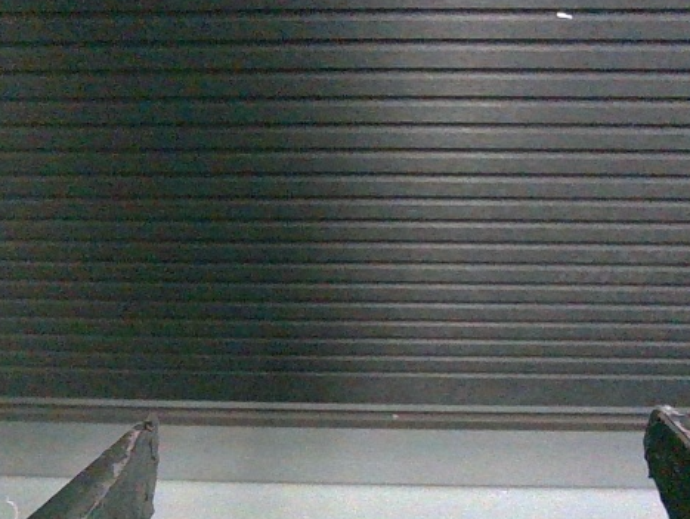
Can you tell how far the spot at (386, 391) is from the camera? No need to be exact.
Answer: 656mm
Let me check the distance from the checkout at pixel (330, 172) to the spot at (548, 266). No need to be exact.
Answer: 235mm
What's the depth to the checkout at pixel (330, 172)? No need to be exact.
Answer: 546mm
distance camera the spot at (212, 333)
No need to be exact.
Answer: 632mm
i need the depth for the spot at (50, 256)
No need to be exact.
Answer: 595mm
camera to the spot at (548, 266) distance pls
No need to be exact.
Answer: 589mm
